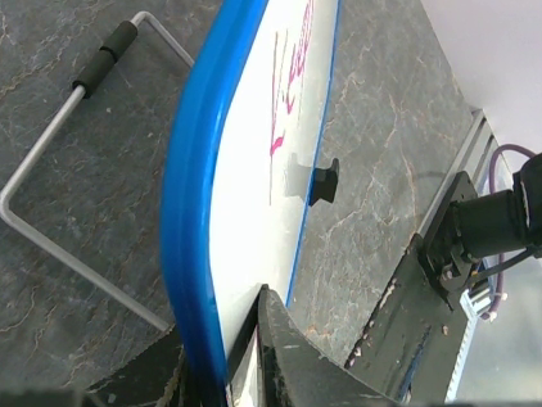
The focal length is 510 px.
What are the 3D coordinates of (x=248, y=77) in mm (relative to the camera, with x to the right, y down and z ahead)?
(-4, -20, 82)

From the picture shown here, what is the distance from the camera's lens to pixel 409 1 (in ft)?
2.224

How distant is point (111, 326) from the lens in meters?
0.218

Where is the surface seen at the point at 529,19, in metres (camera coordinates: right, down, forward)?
(0.335, -0.237, 0.688)

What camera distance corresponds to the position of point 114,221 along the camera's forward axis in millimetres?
236

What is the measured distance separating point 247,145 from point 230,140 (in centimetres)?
1.7

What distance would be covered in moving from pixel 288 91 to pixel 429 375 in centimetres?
36.2

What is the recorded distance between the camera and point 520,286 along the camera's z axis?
69.6cm

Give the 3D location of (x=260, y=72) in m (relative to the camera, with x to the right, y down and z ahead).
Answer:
(-0.002, -0.024, 0.094)

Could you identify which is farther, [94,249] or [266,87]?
[94,249]

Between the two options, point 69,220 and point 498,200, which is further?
point 498,200

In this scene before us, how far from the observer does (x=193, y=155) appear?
6.0 cm

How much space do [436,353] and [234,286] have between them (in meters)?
0.402

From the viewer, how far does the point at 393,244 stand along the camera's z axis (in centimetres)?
45.3

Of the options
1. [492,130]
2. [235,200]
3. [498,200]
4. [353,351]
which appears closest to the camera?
[235,200]

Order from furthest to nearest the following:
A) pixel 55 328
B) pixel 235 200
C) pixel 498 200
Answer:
pixel 498 200, pixel 55 328, pixel 235 200

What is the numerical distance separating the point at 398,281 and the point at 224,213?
1.255 ft

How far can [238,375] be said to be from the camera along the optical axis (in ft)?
0.363

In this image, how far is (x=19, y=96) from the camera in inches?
8.59

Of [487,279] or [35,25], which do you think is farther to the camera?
[487,279]

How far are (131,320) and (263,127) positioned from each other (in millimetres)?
151

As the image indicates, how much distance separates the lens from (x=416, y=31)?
66.8cm
